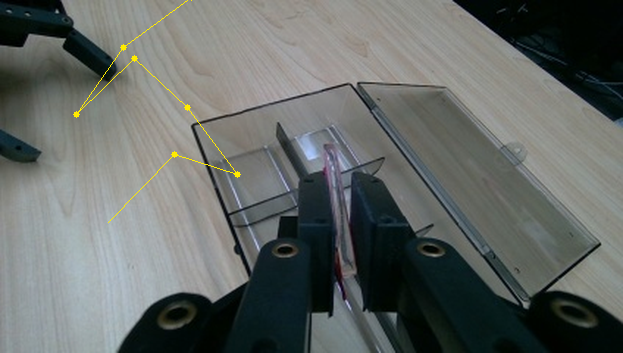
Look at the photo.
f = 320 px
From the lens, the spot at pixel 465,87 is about 0.336 metres away.
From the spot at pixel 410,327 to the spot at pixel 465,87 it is 0.328 metres.
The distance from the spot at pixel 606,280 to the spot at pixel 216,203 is 0.287 metres.
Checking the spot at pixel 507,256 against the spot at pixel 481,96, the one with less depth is the spot at pixel 507,256.
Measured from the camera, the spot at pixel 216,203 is 0.230 metres away.
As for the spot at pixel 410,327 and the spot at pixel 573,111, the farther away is the spot at pixel 573,111.
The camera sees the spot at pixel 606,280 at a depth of 0.230 metres.
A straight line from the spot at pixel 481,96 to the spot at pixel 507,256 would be 0.176 metres long.
